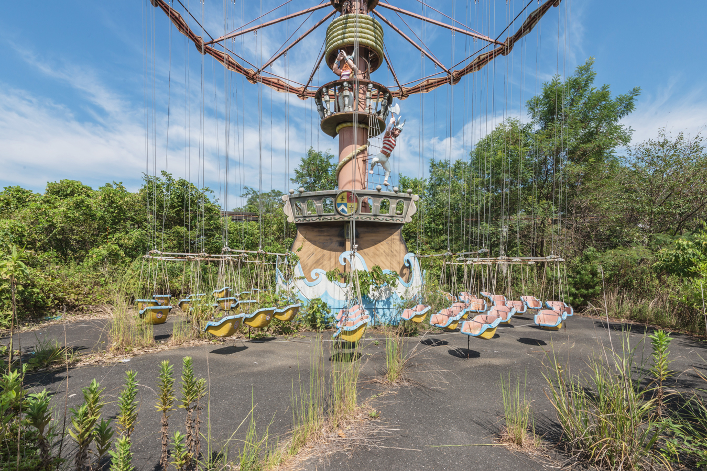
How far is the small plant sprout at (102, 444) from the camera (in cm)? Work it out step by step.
Edges: (98, 424), (98, 470)
Actual size ≈ 22.5 cm
Apparent size = 470 − 424 = 46 px
Focal length ≈ 320 px
Distance = focal length × actual size / apparent size = 320 × 22.5 / 46 = 156.5 cm
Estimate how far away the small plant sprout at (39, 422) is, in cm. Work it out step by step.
Edges: (45, 389), (45, 469)
Actual size ≈ 38.9 cm
Apparent size = 469 − 389 = 80 px
Distance = focal length × actual size / apparent size = 320 × 38.9 / 80 = 155.6 cm
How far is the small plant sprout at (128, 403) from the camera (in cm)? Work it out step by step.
Edges: (132, 370), (125, 436)
Actual size ≈ 35.3 cm
Apparent size = √((132 − 125)² + (436 − 370)²) = 66 px
Distance = focal length × actual size / apparent size = 320 × 35.3 / 66 = 171.2 cm
